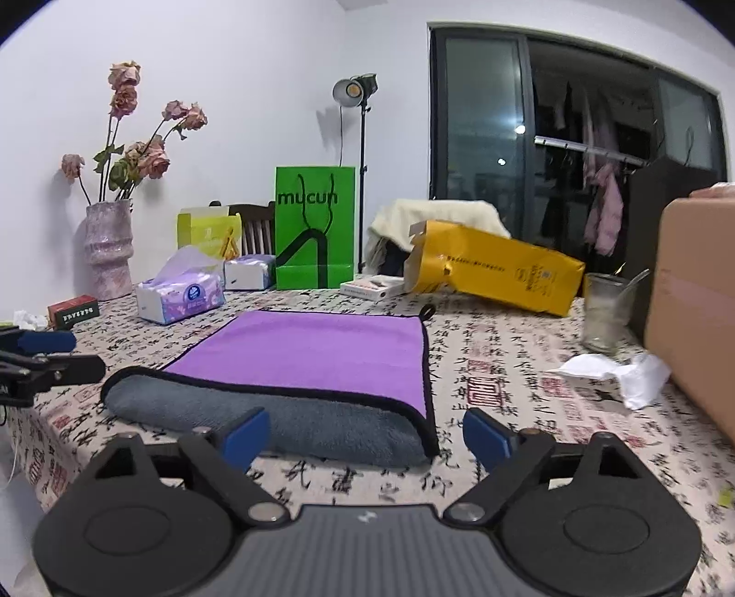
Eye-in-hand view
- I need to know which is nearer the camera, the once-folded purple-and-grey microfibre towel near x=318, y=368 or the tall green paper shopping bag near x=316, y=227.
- The once-folded purple-and-grey microfibre towel
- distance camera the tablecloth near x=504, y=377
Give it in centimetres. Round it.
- 34 cm
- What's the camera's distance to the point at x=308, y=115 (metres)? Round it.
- 1.59 m
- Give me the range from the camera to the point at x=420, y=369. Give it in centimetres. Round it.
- 35 cm
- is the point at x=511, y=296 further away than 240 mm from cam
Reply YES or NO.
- YES
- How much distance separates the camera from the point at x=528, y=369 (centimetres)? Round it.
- 36 cm
